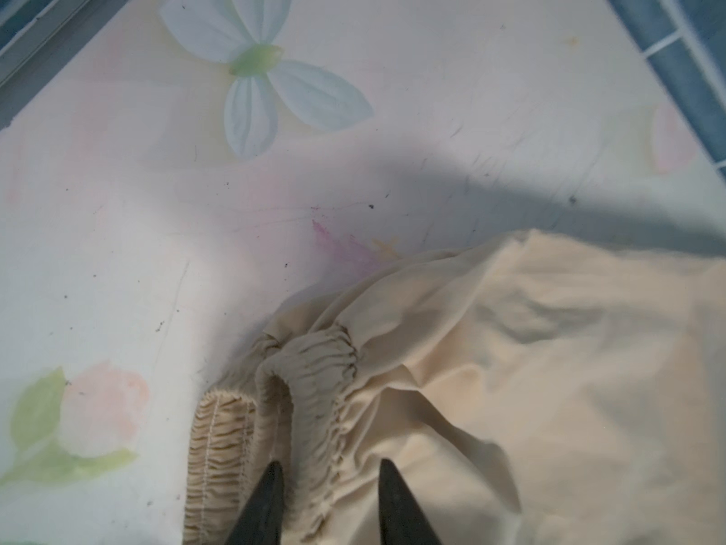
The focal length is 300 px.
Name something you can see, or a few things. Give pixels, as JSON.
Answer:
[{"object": "gathered waistband", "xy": [309, 359]}]

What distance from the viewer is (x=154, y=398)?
148 millimetres

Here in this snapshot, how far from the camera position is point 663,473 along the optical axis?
0.250m

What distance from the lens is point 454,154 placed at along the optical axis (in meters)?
0.217

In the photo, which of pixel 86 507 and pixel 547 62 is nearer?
pixel 86 507

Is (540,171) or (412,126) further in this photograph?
(540,171)

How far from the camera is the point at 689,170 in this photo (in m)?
0.297

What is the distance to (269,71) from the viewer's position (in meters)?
0.177

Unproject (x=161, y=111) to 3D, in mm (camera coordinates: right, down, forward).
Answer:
(-108, -80, 157)

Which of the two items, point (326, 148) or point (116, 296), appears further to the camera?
point (326, 148)

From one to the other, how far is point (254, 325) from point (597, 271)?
0.725 feet

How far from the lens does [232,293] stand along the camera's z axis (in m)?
0.164

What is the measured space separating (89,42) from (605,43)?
0.346 meters

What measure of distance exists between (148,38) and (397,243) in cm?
17.1

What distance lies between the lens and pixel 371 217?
195mm

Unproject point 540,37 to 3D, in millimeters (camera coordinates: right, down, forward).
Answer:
(124, -155, 245)

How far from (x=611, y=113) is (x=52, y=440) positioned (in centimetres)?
41.7

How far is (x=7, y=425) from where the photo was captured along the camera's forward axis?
0.125 meters
